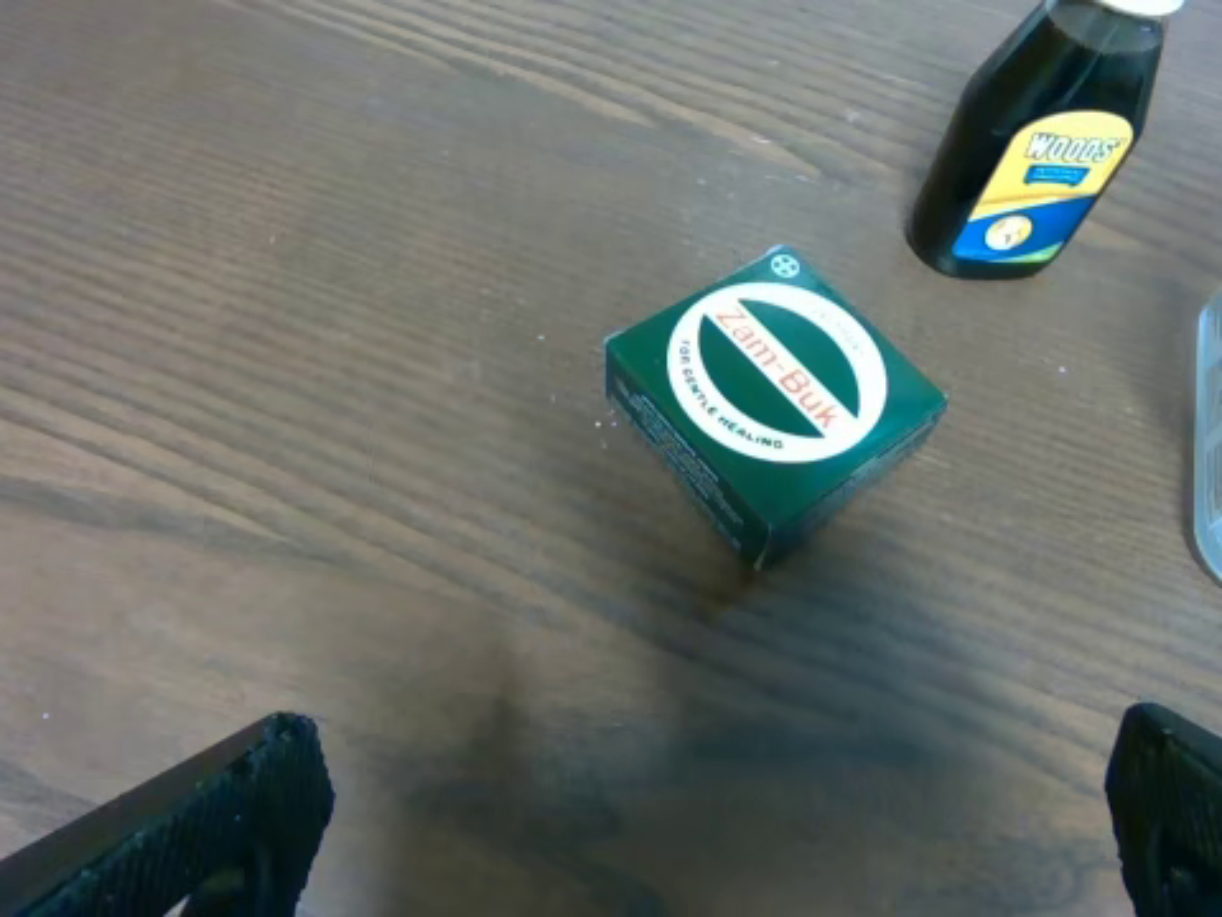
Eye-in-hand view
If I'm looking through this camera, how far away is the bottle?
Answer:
Around 8.7 in.
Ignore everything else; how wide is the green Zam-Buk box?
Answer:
Around 2.5 in.
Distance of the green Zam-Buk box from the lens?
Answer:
Around 8.1 in.
